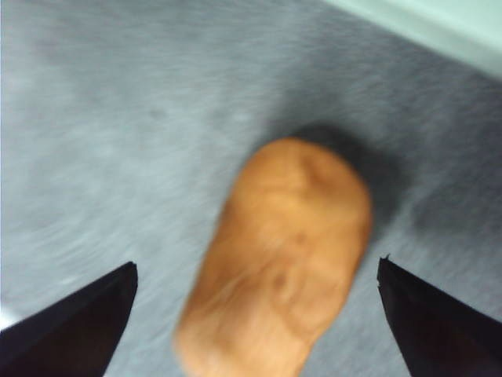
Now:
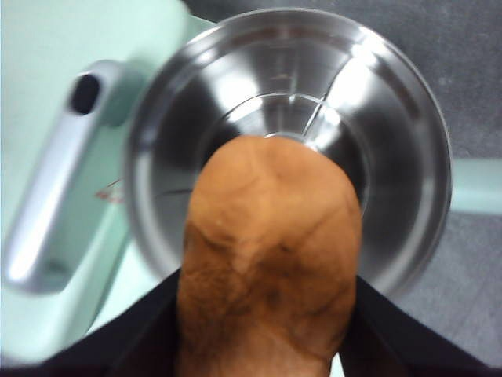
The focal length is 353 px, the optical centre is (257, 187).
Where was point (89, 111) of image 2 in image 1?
out of view
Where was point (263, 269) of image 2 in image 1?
moved
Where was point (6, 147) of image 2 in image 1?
out of view
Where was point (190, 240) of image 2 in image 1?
on the gripper
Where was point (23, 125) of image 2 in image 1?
out of view
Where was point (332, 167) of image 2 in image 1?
moved
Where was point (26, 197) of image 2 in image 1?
out of view
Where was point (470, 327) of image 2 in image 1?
out of view
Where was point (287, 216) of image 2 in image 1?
moved
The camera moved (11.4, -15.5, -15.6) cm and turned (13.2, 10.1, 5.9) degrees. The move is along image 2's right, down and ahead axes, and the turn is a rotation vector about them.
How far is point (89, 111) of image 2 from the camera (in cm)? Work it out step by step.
In image 1: out of view, so can't triangulate
Estimated depth ~ 18.7 cm
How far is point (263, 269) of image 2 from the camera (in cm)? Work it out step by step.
In image 1: it moved, so can't triangulate
Estimated depth ~ 8.5 cm
